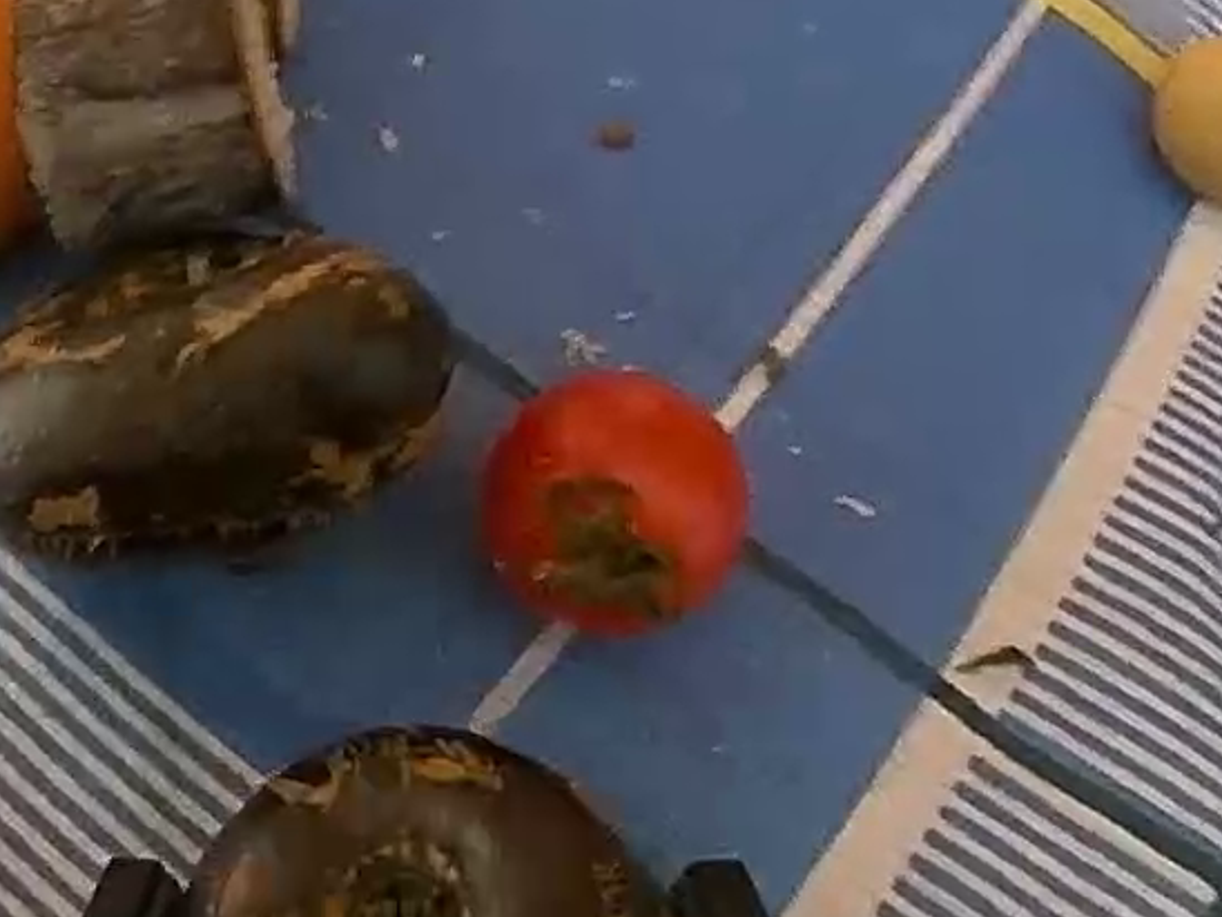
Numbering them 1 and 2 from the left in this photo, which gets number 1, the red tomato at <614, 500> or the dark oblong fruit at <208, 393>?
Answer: The dark oblong fruit
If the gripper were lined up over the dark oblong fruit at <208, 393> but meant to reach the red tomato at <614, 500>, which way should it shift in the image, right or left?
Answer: Right
